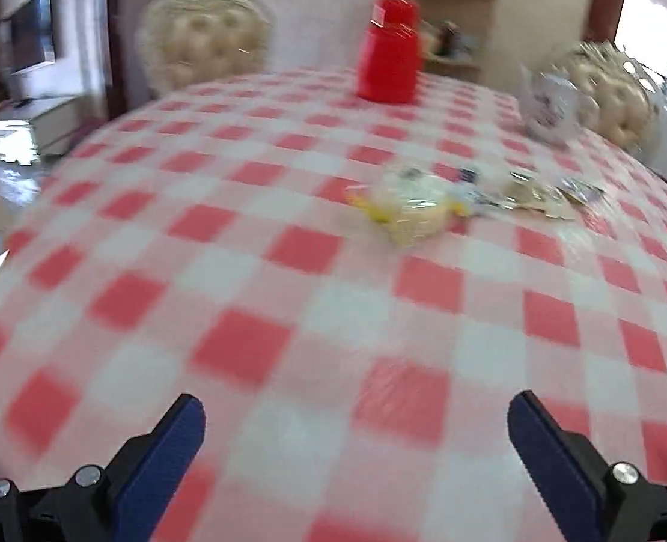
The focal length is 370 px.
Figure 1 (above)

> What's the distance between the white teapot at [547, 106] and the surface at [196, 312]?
I'd say 0.73m.
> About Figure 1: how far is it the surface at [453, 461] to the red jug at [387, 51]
Estimated: 0.72m.
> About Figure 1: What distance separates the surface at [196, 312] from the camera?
Somewhere near 0.26m.
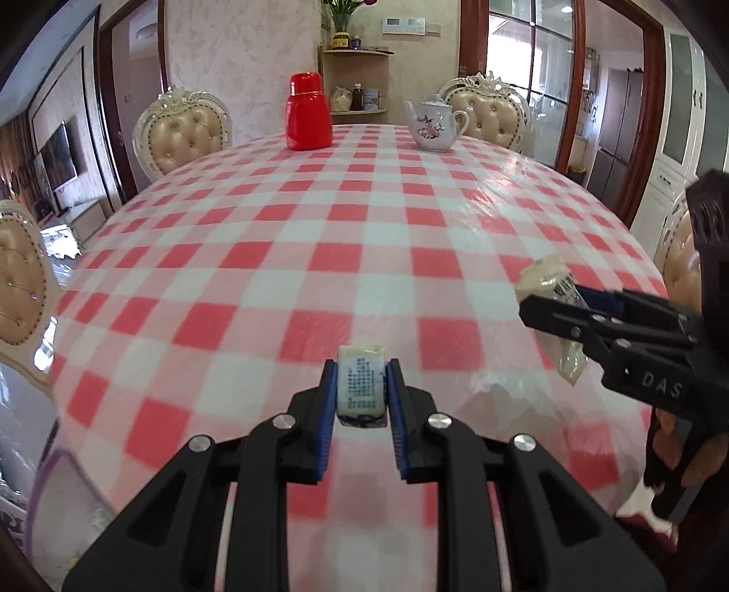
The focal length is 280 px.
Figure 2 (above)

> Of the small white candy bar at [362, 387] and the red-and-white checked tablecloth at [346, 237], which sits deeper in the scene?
The red-and-white checked tablecloth is deeper.
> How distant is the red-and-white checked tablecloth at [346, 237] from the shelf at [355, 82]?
Straight line: 1.44m.
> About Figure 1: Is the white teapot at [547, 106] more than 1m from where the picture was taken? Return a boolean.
False
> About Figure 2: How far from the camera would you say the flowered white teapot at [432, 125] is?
Approximately 0.64m.
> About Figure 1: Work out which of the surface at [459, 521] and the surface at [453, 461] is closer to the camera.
The closer one is the surface at [459, 521].
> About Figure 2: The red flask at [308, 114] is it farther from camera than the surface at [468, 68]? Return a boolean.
False
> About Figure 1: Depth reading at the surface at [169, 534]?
Roughly 0.14m from the viewpoint.
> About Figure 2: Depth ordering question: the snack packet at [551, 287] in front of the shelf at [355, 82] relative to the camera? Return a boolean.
True
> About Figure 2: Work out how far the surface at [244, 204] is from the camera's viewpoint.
Somewhere near 0.44m.
